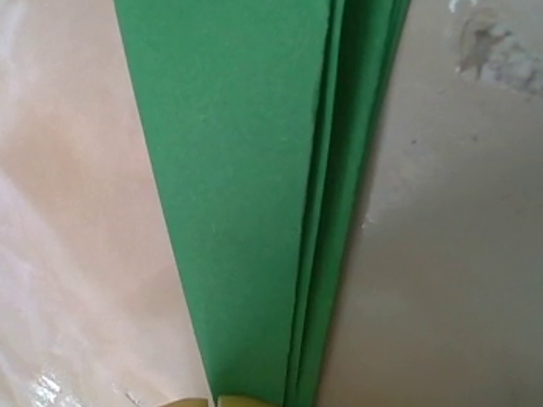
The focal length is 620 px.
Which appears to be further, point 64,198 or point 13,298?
point 13,298

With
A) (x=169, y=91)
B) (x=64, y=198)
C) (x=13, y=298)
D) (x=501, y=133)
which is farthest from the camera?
(x=13, y=298)

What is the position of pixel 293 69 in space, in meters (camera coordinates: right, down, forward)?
(0.002, -0.015, 0.069)

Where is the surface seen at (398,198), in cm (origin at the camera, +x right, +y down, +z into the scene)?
(1.3, -0.1, 6.7)

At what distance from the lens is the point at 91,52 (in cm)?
8.9

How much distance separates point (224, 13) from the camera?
0.072m

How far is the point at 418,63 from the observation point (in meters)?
0.061

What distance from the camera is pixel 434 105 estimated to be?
62 millimetres

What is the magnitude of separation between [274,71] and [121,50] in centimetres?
2.7

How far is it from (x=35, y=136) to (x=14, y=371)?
6.3 centimetres

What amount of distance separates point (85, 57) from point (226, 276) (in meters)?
0.039

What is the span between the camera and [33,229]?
11.4 centimetres

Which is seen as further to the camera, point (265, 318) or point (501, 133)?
point (265, 318)

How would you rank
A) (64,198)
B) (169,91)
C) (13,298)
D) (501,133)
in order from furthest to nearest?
(13,298) → (64,198) → (169,91) → (501,133)

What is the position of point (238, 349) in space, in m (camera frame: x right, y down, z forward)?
(-0.005, 0.021, 0.087)

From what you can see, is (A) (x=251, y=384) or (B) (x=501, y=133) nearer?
(B) (x=501, y=133)

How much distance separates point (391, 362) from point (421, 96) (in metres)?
0.032

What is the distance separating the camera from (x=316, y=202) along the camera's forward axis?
7.3 cm

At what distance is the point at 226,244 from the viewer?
0.083m

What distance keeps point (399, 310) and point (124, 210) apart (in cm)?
4.6

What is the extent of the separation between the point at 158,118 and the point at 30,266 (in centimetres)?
5.4

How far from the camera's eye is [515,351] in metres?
0.065

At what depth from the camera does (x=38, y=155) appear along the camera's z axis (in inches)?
4.16
